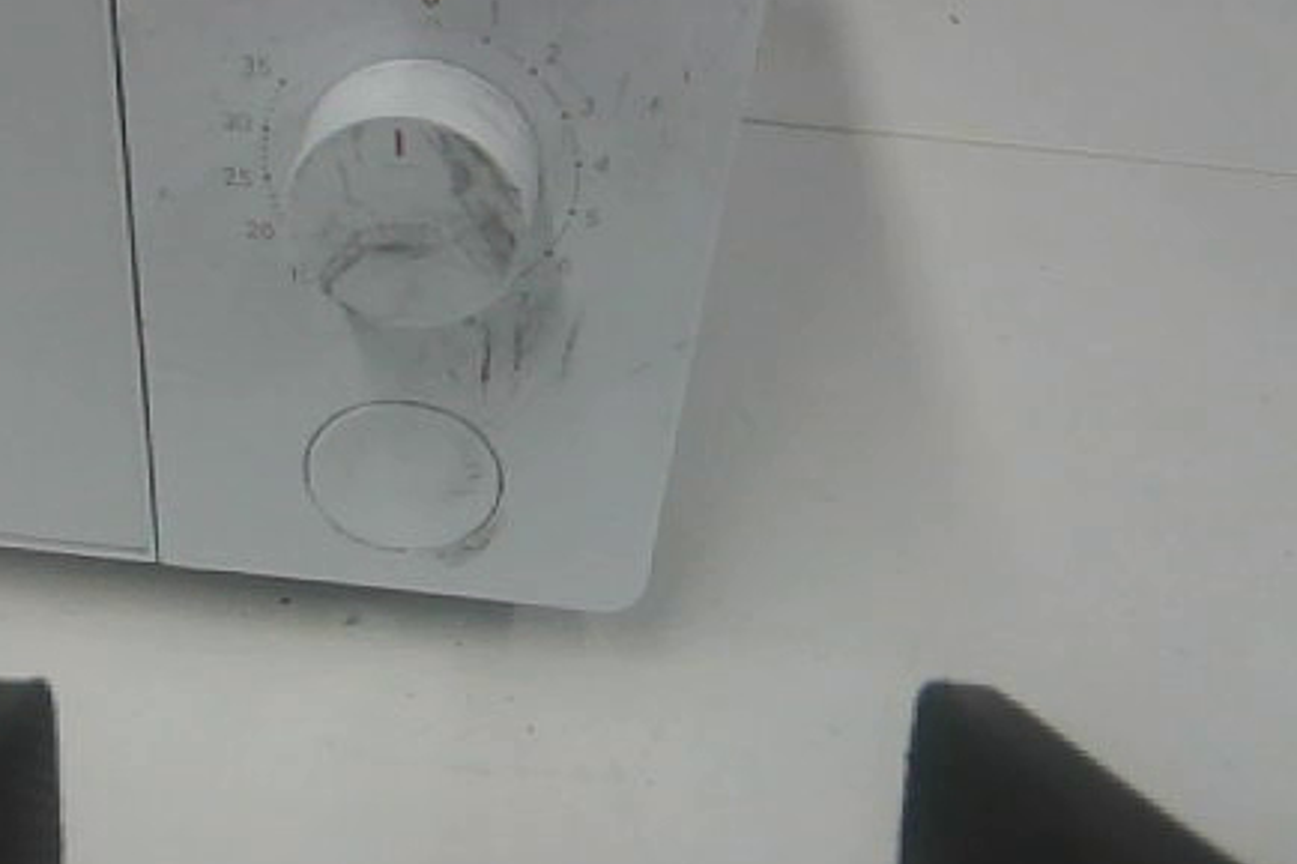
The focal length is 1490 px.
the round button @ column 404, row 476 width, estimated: 3.5 cm
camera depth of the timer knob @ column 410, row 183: 21.2 cm
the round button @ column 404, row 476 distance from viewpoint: 26.8 cm
